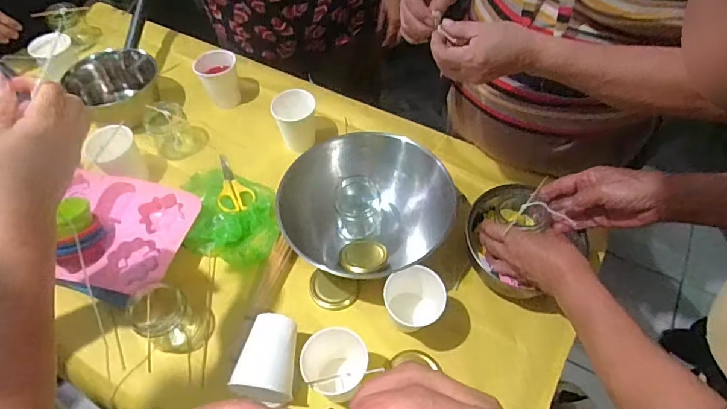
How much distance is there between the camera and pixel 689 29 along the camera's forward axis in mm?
329

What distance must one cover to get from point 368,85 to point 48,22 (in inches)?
26.71

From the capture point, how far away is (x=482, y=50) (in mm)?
493

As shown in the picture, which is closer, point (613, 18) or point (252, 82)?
point (613, 18)

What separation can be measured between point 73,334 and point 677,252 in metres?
1.431

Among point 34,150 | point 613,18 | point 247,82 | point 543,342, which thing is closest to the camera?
point 34,150

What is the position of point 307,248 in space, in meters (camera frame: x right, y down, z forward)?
(-0.081, 0.064, 0.659)

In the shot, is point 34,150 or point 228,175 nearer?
point 34,150

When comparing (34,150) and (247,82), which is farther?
(247,82)

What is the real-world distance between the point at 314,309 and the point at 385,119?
0.353 meters

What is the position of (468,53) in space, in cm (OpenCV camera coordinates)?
(11.5, -16.6, 50.0)

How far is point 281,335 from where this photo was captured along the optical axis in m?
0.552

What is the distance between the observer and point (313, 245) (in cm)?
65.9

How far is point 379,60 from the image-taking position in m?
1.093

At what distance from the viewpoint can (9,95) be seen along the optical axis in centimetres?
36.3

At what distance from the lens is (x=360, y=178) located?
0.631 meters

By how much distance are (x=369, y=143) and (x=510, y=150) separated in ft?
0.741

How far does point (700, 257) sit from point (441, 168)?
3.399ft

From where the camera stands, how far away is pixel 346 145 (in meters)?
0.626

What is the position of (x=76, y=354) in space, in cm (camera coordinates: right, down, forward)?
(-36.8, 19.2, 58.6)

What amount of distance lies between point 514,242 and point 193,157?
539 mm

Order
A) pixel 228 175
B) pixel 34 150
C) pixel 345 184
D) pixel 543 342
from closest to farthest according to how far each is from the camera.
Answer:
pixel 34 150 < pixel 543 342 < pixel 345 184 < pixel 228 175

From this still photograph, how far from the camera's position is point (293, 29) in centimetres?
88.1
